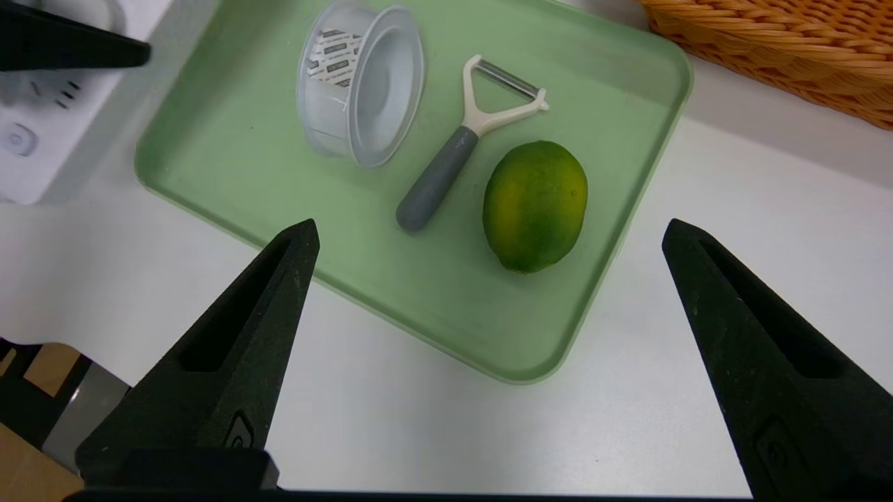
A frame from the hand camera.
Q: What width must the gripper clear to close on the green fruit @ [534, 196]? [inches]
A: 2.4 in
